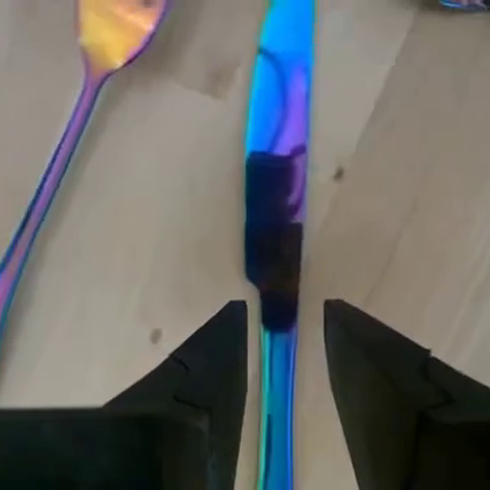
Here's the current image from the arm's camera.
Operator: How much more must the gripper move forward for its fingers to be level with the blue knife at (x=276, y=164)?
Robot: 2.3 inches.
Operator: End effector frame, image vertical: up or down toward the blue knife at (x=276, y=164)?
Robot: Up.
